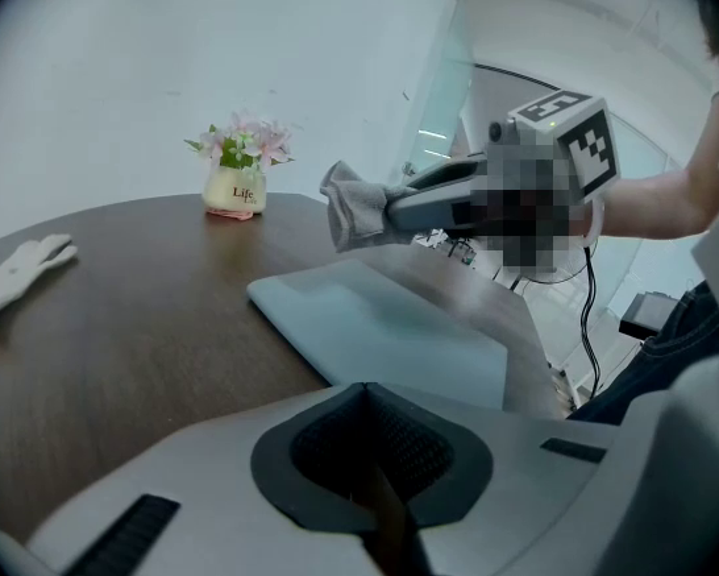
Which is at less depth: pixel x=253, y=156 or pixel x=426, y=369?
pixel x=426, y=369
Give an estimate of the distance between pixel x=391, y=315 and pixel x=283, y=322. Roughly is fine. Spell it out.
four inches
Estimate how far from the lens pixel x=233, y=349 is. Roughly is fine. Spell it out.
five inches
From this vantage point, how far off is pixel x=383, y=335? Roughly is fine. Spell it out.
six inches
